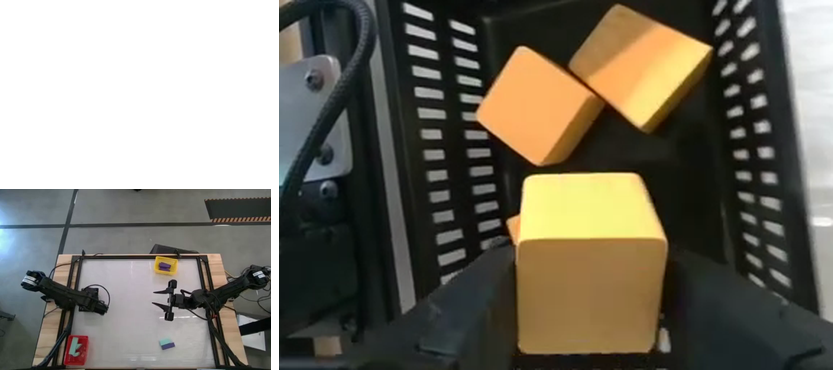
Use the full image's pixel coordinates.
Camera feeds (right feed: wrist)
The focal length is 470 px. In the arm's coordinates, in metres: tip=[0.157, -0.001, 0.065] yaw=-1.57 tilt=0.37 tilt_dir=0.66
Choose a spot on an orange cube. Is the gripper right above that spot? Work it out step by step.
Orange cube: pixel (590, 261)
Where the gripper would land: (590, 260)
Error right in the picture ≈ 0.002 m
Error up in the picture ≈ 0.004 m
Picture right, in the arm's axes = (cos(yaw), sin(yaw)) = (cos(-1.57), sin(-1.57)) = (0.001, -1.000)
Picture up, in the arm's axes = (-sin(yaw), cos(yaw)) = (1.000, 0.001)
Move = error right × picture right + error up × picture up = 0.002 × (0.001, -1.000) + 0.004 × (1.000, 0.001) = (0.004, -0.002) m
Target = tip + move = (0.157, -0.001) + (0.004, -0.002) = (0.161, -0.003) m
Length of the move = √(0.004² + (-0.002)²) = 0.004 m
Lined up (within 0.02 m)? 0.004 < 0.02, so yes
